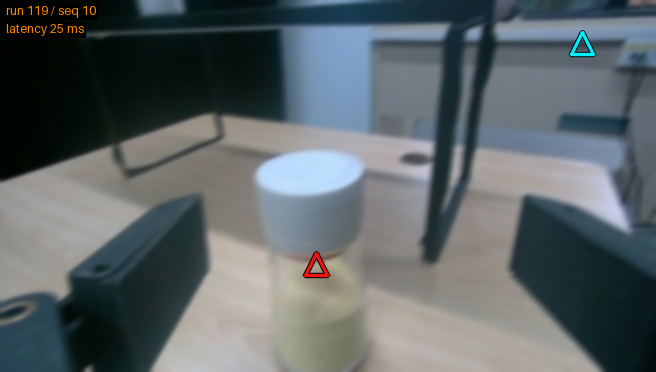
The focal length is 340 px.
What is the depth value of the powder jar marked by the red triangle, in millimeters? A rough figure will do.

215

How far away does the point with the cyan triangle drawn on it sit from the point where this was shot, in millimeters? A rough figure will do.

1351

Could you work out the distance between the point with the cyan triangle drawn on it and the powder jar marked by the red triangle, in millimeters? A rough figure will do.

1645

